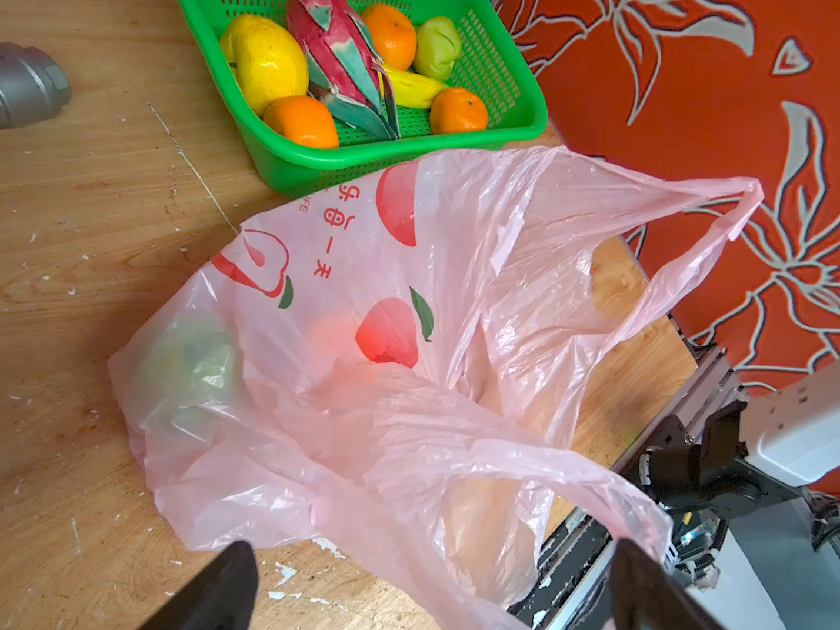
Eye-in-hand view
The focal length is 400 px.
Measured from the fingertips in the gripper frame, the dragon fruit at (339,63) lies 8.7 centimetres left, 13.7 centimetres up and 40.1 centimetres forward.
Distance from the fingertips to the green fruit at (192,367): 20.9 centimetres.
